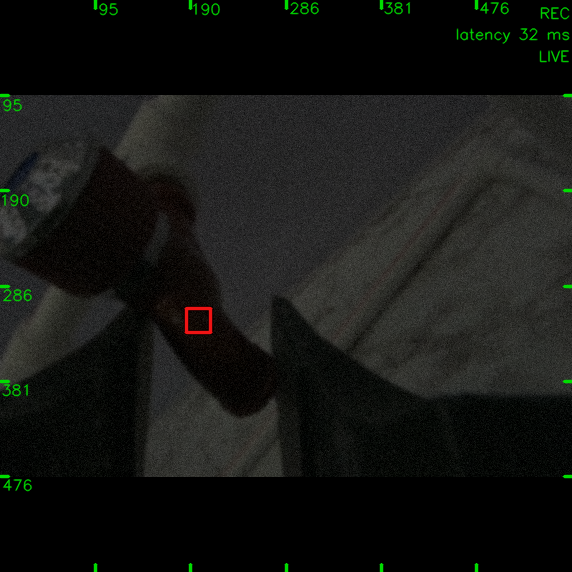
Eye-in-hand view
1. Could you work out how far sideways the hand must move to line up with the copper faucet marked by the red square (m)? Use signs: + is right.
-0.003
